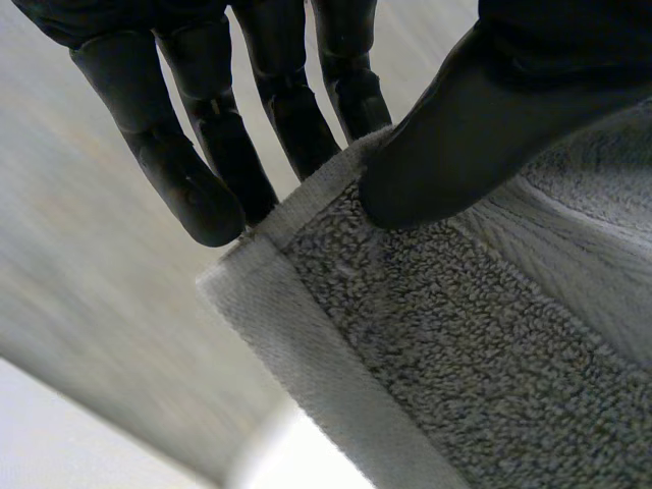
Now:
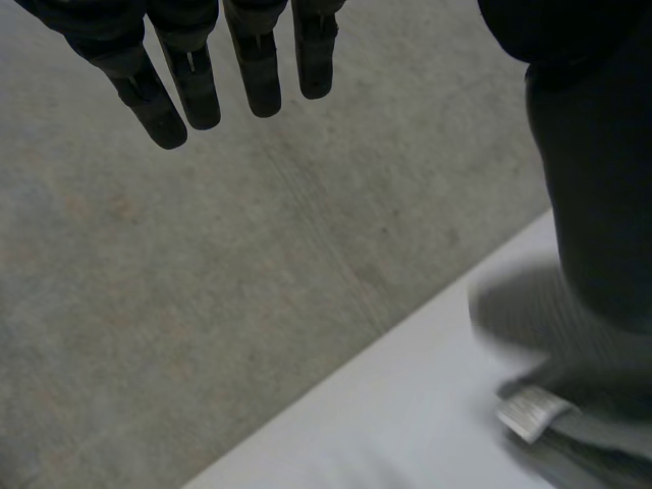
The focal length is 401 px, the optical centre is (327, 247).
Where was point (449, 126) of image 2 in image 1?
out of view
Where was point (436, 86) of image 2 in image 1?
out of view
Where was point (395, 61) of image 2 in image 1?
out of view
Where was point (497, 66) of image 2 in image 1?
out of view
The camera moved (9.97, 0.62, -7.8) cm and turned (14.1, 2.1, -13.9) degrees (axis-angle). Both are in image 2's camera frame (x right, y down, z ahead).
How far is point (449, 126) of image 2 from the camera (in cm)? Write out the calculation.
In image 1: out of view, so can't triangulate
Depth ≈ 76.6 cm
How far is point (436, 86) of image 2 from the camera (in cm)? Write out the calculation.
In image 1: out of view, so can't triangulate
Depth ≈ 76.4 cm
